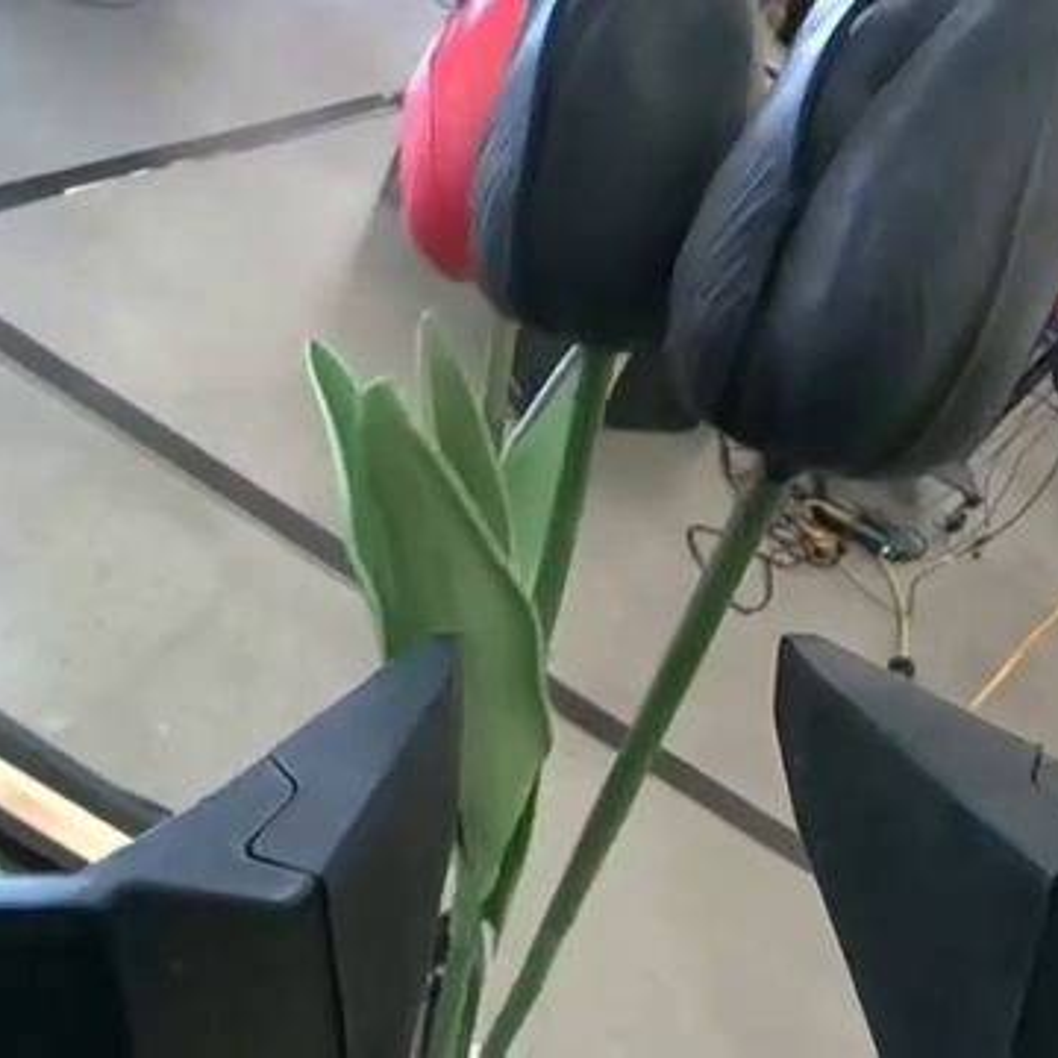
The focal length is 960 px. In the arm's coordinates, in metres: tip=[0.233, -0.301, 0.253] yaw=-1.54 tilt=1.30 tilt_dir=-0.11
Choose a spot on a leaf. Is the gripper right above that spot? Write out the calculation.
Leaf: at (456, 598)
Spot straight below the gripper: (646, 681)
Error right in the picture: about -0.022 m
Error up in the picture: about 0.007 m
Picture right, in the arm's axes = (cos(yaw), sin(yaw)) = (cos(-1.54), sin(-1.54)) = (0.031, -1.000)
Picture up, in the arm's axes = (-sin(yaw), cos(yaw)) = (1.000, 0.031)
Move = error right * picture right + error up * picture up = -0.022 * (0.031, -1.000) + 0.007 * (1.000, 0.031) = (0.006, 0.022) m
Target = tip + move = (0.233, -0.301) + (0.006, 0.022) = (0.239, -0.279) m
Distance to move = sqrt(0.006^2 + 0.022^2) = 0.023 m
Lined up (within 0.02 m)? 0.023 >= 0.02, so no
